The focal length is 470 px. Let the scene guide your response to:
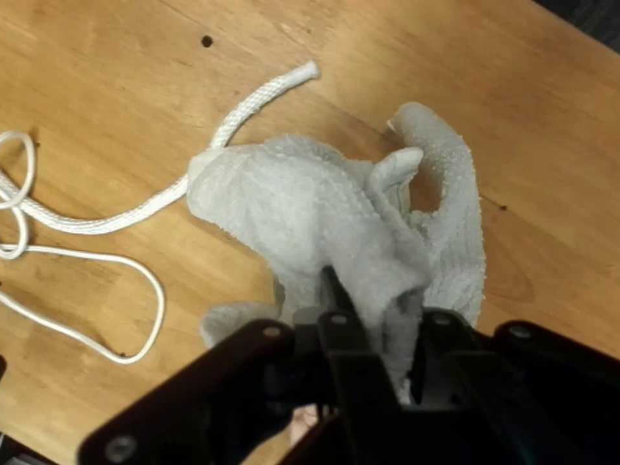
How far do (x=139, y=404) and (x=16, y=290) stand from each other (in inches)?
17.16

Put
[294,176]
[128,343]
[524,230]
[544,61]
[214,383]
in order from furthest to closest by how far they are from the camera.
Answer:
[128,343] → [524,230] → [544,61] → [294,176] → [214,383]

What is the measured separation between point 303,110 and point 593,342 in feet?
1.08

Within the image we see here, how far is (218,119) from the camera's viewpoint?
1.339ft

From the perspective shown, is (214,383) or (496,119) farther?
(496,119)

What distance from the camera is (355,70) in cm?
39.8

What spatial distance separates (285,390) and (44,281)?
1.342 ft

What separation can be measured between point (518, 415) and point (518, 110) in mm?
367

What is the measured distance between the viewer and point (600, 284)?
0.43 meters

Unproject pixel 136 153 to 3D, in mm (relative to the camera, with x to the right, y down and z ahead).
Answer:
(-156, -71, 415)

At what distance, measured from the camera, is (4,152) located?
1.372 ft

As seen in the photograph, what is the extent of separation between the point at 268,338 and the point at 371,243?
0.06 meters

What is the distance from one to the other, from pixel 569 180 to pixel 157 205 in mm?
355

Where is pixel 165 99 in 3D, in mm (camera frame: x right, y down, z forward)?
(-127, -116, 406)

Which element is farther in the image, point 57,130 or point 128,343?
point 128,343

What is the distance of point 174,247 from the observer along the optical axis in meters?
0.43

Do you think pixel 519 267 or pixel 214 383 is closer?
pixel 214 383

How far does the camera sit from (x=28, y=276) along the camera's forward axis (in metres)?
0.44

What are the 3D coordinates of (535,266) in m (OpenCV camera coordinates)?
(0.196, 0.030, 0.429)

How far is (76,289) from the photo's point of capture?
443 mm

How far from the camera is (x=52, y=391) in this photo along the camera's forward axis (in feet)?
1.53

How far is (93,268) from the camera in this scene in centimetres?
43.8

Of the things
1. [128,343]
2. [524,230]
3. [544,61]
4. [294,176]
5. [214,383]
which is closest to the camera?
[214,383]
